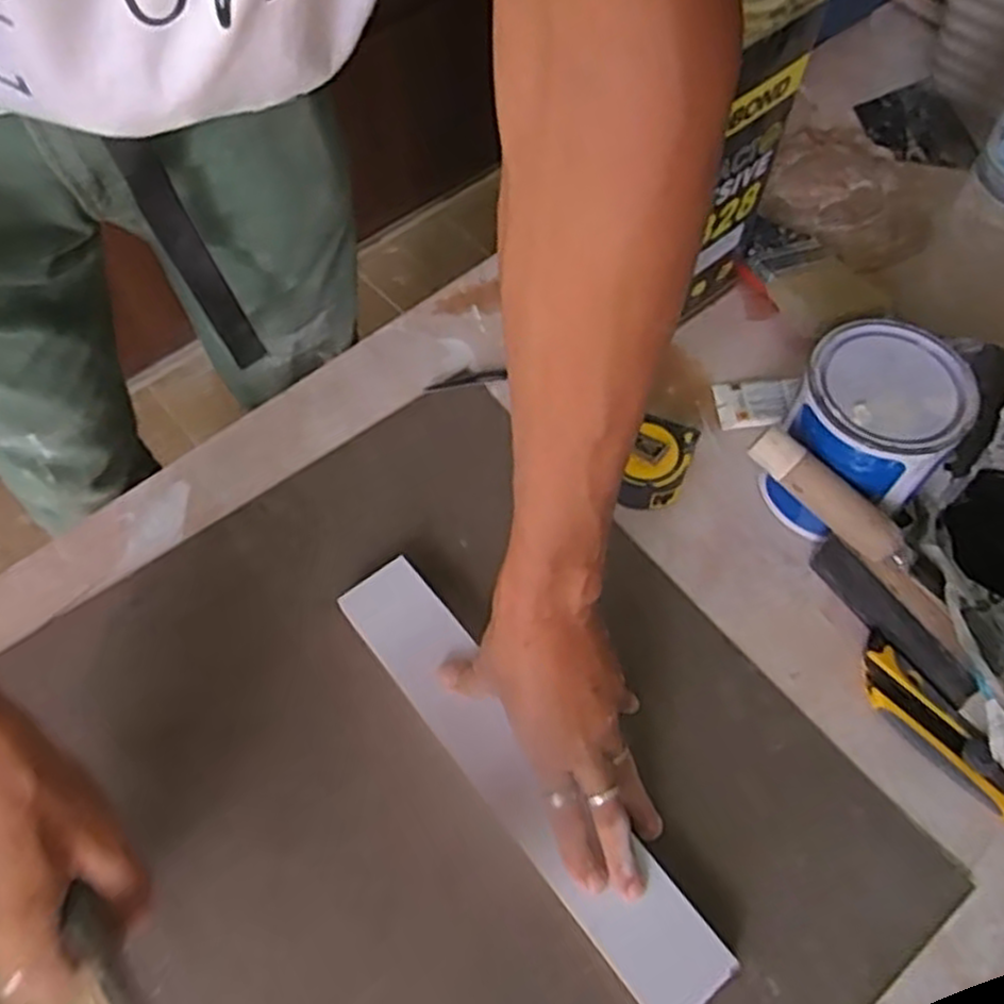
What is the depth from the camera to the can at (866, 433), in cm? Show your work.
Edges: (942, 338), (785, 526)
Actual span across the view ≈ 16.5 cm
Span in the image = √((942 - 785)² + (526 - 338)²) = 245 px
Focal length ≈ 810 px
Depth = focal length × actual span / span in the image = 810 × 16.5 / 245 = 54.6 cm
